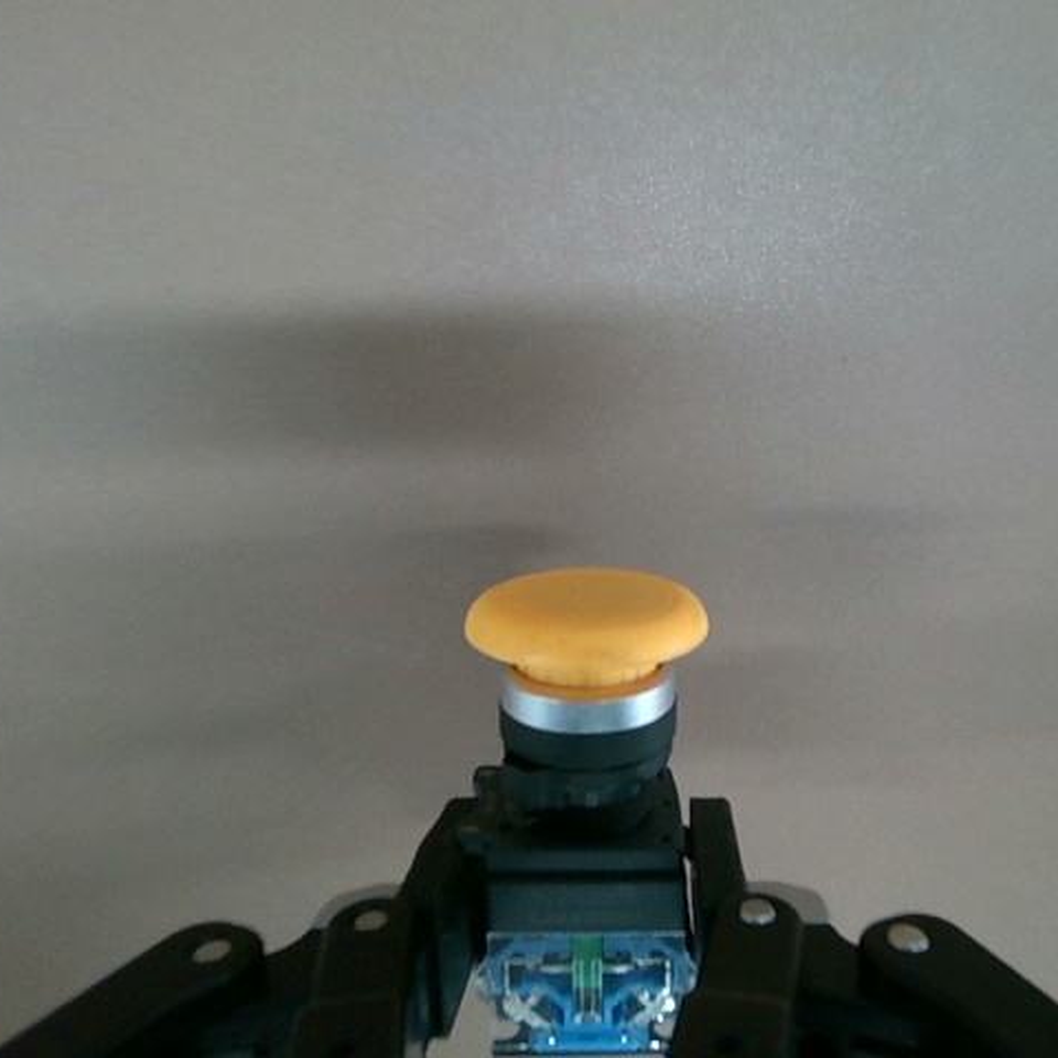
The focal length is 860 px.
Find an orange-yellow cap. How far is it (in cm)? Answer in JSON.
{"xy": [580, 629], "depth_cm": 12.7}
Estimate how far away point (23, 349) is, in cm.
18.9
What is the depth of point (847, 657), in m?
0.221
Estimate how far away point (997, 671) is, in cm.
22.4
